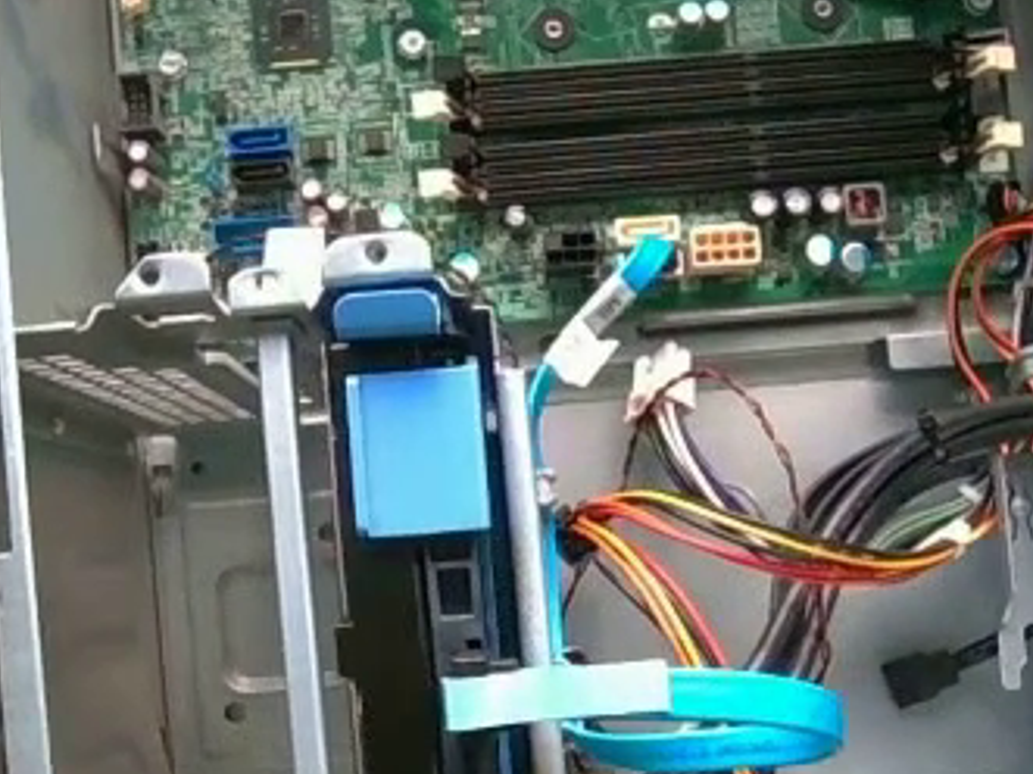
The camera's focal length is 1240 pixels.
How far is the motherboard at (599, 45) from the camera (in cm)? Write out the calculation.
Physical size: about 23.9 cm
Opposite edges: (120, 45), (1000, 45)
Size in pixels = 1000 - 120 = 880 px
Depth = focal length * physical size / size in pixels = 1240 * 23.9 / 880 = 33.7 cm
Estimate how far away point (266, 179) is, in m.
0.332
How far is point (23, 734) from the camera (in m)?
0.185
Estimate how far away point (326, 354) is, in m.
0.201
